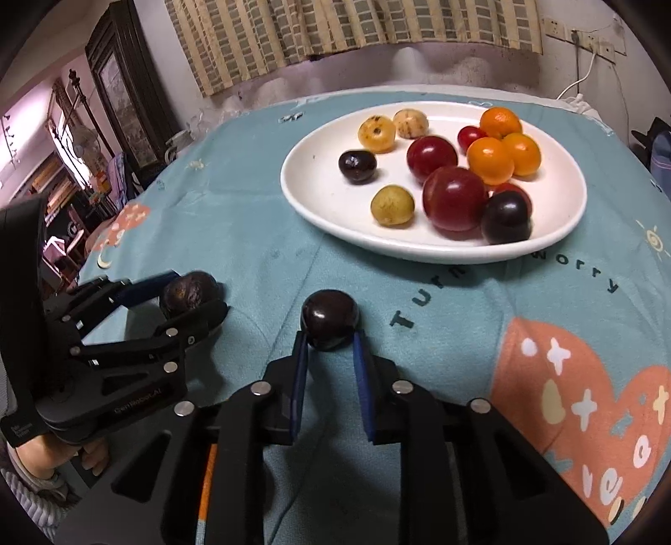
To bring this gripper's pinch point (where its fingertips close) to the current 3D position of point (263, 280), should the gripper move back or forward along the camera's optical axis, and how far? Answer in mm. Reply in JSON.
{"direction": "forward", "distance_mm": 39}

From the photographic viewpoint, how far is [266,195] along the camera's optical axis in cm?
24.0

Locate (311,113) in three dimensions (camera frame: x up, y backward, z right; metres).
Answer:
(0.274, -0.380, -0.036)

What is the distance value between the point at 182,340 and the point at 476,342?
0.486ft

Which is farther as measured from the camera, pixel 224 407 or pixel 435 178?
pixel 435 178

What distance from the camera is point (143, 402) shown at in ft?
0.248

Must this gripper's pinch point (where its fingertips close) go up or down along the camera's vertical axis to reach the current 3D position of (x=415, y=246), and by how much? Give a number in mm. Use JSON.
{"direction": "up", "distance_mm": 49}

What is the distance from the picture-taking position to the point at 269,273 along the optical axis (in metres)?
0.172

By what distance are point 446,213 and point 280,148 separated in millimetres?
262

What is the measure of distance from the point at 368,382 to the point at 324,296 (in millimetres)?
51

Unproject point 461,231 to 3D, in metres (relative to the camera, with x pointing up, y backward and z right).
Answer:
(0.026, -0.141, 0.078)

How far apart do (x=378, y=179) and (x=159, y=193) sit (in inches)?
14.70

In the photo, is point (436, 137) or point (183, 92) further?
point (183, 92)

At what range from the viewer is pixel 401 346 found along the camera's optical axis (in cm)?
11.7

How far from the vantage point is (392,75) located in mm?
736

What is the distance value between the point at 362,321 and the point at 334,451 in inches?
2.63

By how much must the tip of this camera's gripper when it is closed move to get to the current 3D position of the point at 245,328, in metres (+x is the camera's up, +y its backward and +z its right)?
(0.003, -0.019, -0.054)

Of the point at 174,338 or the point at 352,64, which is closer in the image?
the point at 174,338

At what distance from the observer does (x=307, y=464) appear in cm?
9.0

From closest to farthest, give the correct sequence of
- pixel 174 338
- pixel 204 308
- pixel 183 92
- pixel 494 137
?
1. pixel 174 338
2. pixel 204 308
3. pixel 494 137
4. pixel 183 92

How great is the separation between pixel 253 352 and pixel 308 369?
0.036 meters

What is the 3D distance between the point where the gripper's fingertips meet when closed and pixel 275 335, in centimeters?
3.5

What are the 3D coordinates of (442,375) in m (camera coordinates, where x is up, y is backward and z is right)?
(-0.045, -0.102, 0.049)

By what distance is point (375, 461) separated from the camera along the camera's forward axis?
85 mm

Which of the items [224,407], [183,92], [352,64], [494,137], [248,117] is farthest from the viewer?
[183,92]

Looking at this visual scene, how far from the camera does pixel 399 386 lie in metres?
0.076

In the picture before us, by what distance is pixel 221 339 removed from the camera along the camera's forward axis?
14.7cm
